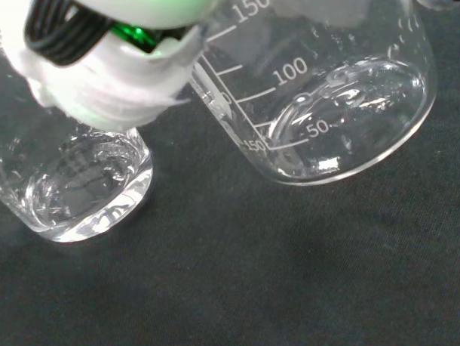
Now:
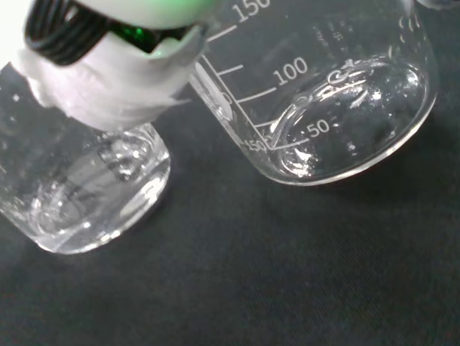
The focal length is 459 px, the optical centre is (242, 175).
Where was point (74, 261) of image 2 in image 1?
[68, 249]
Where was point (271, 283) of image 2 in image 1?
[240, 283]
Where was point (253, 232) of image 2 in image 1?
[226, 238]
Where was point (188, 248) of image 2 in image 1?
[172, 247]
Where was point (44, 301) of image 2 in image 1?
[44, 283]
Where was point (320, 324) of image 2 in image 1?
[276, 317]
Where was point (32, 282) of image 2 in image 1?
[30, 265]
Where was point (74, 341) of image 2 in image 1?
[76, 319]
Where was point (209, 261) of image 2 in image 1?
[189, 260]
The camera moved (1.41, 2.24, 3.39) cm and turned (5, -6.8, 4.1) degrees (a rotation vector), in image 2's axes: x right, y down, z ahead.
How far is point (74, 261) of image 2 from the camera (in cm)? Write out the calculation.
In image 1: (68, 249)
Lens distortion: small
Corrected for the turn = (68, 249) rotated by (-5, 6.8, -4.1) degrees = (132, 298)
Shift in x = 132 - 74 = 58 px
Pixels from centre = 132 - 242 = -110 px
Depth = (focal length * move right - pixels from centre * move ahead) / shift = (459 * 1.41 - (-110) * 3.39) / 58 = (647.19 - (-372.9)) / 58 = 1020.09 / 58 = 17.6 cm
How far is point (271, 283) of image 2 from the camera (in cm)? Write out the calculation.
In image 1: (240, 283)
Lens distortion: small
Corrected for the turn = (240, 283) rotated by (-5, 6.8, -4.1) degrees = (305, 325)
Shift in y = 325 - 283 = 42 px
Pixels from centre = 325 - 175 = 150 px
Depth = (focal length * move down - pixels from centre * move ahead) / shift = (459 * 2.24 - 150 * 3.39) / 42 = (1028.16 - 508.5) / 42 = 519.66 / 42 = 12.4 cm
